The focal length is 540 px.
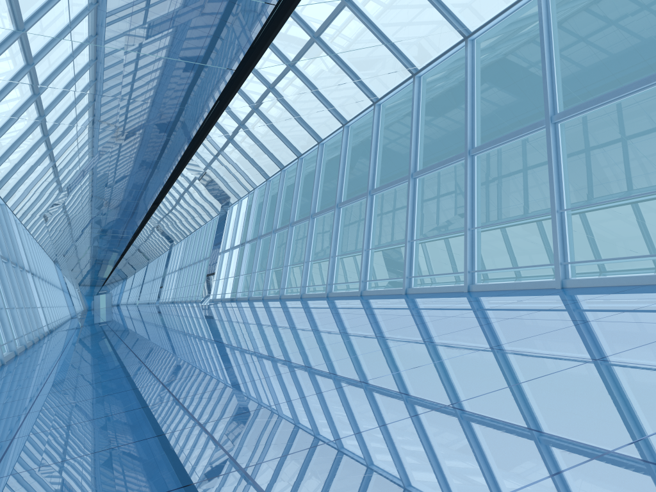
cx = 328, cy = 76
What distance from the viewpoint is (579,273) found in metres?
46.0

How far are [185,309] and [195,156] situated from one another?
11.5 metres

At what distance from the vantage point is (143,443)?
2.82m

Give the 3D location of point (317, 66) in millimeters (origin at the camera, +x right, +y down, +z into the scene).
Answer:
(-173, -175, 8880)

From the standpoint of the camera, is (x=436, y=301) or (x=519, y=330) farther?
(x=436, y=301)

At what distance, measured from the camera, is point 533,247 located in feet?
147

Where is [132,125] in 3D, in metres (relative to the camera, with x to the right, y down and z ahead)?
(-3.71, 0.92, 10.32)

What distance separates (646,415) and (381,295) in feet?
31.8

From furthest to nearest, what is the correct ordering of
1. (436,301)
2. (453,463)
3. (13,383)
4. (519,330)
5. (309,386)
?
(436,301), (13,383), (519,330), (309,386), (453,463)

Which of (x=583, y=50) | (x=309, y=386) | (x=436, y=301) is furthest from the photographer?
(x=583, y=50)

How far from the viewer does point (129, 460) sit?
256 centimetres

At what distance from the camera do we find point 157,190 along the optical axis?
16003 mm

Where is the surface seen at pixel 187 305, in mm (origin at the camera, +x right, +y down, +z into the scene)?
(-6697, 10903, 25833)

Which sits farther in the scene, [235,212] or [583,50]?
[583,50]

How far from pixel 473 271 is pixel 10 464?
7.14 m

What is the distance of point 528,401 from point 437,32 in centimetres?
742

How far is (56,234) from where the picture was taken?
26.5 m

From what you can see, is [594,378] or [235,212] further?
[235,212]

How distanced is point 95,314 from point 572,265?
39022 mm

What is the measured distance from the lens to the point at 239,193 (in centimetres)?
2375

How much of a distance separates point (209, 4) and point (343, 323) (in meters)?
4.34

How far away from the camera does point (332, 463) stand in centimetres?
210

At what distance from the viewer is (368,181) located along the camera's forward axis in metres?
13.1
